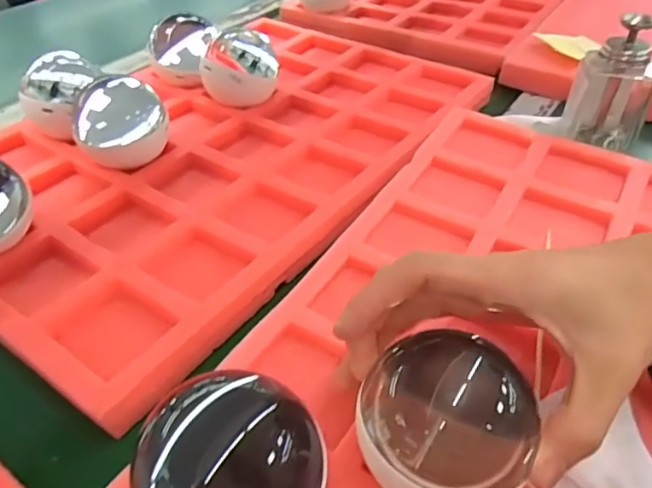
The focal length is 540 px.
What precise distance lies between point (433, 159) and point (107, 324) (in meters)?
0.277

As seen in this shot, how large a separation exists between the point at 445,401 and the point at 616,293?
89mm

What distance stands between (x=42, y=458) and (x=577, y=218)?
1.244 ft

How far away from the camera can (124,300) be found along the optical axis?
341mm

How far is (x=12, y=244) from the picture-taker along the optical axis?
1.258 feet

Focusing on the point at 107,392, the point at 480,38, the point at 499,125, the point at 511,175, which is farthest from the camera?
the point at 480,38

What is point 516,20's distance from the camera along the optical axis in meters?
0.728

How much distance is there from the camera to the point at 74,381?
296mm

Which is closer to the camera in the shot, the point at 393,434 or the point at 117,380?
the point at 393,434

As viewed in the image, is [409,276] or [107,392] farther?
[107,392]

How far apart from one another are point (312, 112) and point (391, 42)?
19.0 cm

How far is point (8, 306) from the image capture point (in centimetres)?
33.9

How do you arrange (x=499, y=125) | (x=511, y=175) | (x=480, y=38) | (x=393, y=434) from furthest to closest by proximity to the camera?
(x=480, y=38) > (x=499, y=125) > (x=511, y=175) > (x=393, y=434)

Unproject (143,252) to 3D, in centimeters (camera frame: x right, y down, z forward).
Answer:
(-12.7, 0.6, 37.4)

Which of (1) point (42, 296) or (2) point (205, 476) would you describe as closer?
(2) point (205, 476)

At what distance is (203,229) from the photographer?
1.281 ft

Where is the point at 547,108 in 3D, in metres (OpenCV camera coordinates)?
(0.232, -0.142, 0.562)

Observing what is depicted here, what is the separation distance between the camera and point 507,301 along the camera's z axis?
228 millimetres

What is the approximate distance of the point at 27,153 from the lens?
1.594ft

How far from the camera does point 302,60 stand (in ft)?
2.016

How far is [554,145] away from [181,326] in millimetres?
340

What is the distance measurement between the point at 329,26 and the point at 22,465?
2.021 ft

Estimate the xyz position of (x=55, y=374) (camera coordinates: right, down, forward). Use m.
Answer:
(-0.153, 0.073, 0.302)
